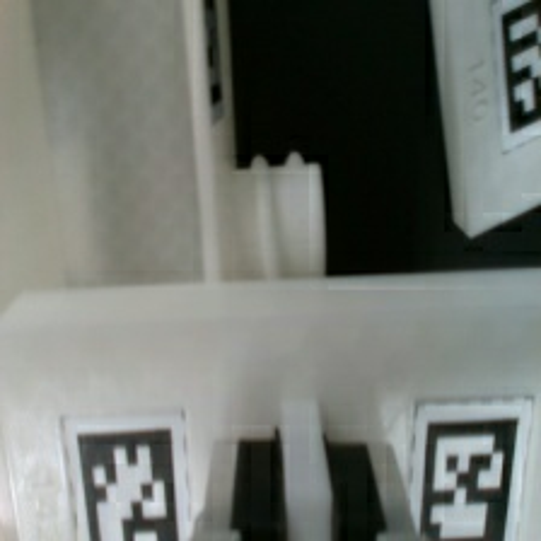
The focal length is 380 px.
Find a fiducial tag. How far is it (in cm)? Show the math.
Location: (121, 484)
Edge pixels: (73, 479), (184, 475)
Span in pixels = sqrt((184 - 73)**2 + (479 - 475)**2) = 111 px
Actual span ~ 2.2 cm
Depth = focal length * actual span / span in pixels = 380 * 2.2 / 111 = 7.5 cm
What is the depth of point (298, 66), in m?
0.12
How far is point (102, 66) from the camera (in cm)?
12.4
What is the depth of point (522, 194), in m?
0.12
